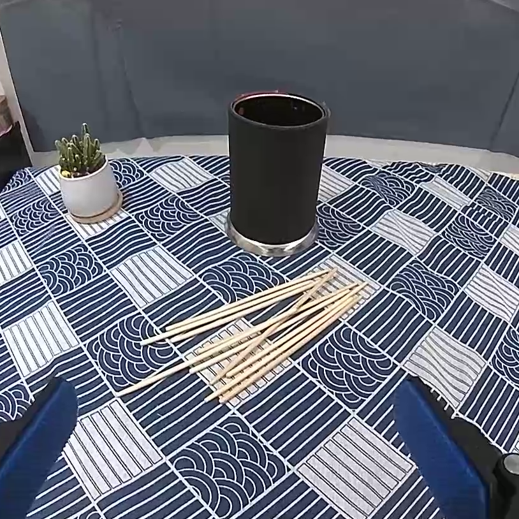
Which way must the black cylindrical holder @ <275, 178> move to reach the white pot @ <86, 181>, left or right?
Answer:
left
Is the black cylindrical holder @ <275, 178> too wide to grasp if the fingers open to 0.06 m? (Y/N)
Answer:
Y
